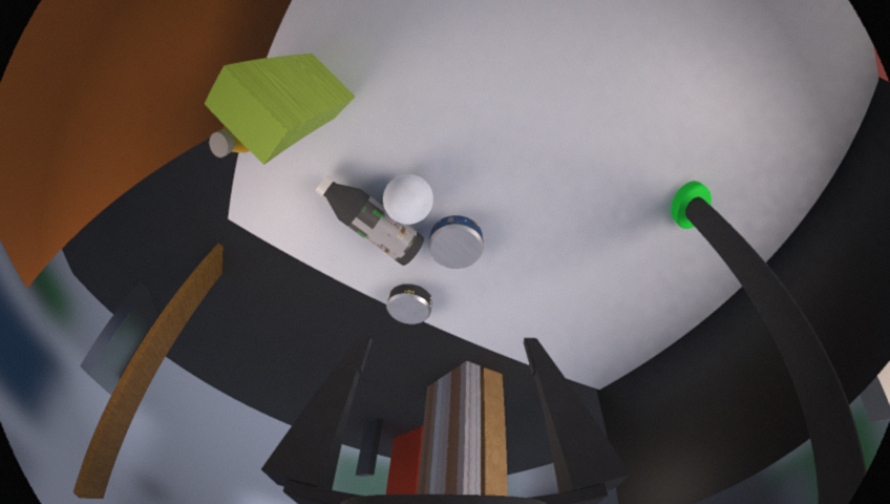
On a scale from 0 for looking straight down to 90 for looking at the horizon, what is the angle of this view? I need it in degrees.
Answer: 38 deg
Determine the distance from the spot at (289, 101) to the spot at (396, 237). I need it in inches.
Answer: 9.6 inches
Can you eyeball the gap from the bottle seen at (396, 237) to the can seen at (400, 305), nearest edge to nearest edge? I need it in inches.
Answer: 2.9 inches
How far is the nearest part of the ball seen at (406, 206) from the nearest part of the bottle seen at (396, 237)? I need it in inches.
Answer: 0.3 inches
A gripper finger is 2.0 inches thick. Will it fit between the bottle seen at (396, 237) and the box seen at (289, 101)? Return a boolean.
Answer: true
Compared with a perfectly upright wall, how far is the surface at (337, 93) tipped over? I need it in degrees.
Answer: 0 deg
